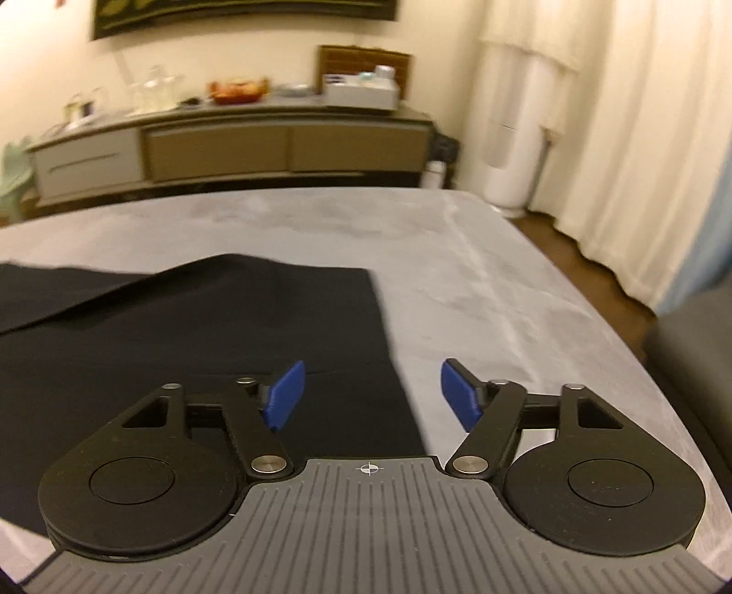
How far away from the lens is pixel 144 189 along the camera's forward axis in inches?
43.23

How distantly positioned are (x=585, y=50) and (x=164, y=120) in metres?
1.749

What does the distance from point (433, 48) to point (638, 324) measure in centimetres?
157.8

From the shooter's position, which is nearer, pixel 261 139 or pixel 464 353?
pixel 464 353

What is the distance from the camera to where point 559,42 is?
0.948 metres

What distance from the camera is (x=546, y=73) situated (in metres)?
1.076

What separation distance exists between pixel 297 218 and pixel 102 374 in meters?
0.279

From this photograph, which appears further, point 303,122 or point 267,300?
point 303,122

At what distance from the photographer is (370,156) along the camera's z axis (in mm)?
1286

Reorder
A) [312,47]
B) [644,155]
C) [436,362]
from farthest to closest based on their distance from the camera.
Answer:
1. [312,47]
2. [644,155]
3. [436,362]

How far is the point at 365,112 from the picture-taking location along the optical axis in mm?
1192

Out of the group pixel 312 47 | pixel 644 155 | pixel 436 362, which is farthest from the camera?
pixel 312 47

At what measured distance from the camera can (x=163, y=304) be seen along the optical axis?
0.252 meters

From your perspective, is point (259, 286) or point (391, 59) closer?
point (259, 286)

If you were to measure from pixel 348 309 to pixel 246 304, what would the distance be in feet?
0.284

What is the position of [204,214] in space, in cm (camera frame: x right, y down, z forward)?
(-21.3, -9.9, 38.0)

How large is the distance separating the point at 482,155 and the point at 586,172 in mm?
496

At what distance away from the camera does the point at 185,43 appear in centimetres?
102.0

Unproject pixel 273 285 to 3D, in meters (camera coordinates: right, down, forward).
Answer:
(-0.089, -0.006, 0.290)

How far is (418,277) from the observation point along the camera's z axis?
33.5 cm

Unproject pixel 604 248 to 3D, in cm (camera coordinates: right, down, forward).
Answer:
(105.7, -20.7, 130.2)

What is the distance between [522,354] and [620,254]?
137.9 centimetres

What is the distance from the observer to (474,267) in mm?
361
